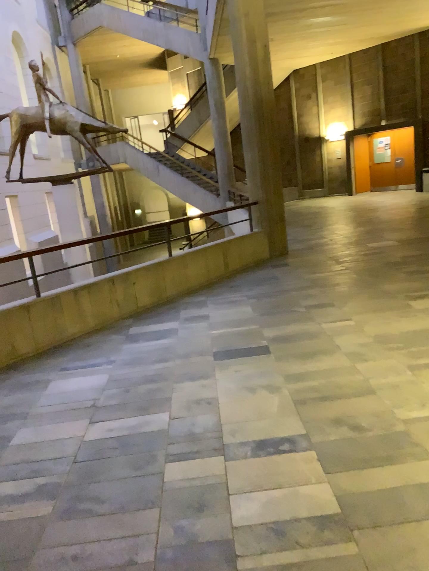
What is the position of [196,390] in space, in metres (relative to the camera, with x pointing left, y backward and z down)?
(0.11, -3.17, 0.74)

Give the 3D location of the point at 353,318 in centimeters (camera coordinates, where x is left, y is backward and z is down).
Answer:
(-122, -416, 35)

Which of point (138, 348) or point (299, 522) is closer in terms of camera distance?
point (299, 522)

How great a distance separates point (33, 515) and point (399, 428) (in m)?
1.81

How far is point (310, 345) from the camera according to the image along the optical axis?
369 centimetres

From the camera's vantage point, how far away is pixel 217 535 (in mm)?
1885

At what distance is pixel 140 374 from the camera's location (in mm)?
3537

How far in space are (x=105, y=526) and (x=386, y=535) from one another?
44.6 inches

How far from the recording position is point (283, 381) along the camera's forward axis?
3139mm

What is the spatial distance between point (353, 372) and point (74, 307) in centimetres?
278

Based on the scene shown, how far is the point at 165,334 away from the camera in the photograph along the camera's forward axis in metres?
4.41

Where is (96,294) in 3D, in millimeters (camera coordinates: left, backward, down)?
(1204, -4879, 156)

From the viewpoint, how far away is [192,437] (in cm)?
261

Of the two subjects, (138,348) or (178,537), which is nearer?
(178,537)

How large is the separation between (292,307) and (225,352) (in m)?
1.20

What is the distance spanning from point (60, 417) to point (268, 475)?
1.47 meters

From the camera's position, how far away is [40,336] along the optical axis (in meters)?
4.39

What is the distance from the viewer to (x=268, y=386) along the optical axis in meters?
3.10

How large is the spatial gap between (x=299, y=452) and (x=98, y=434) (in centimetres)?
117

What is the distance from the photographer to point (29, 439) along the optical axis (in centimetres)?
281
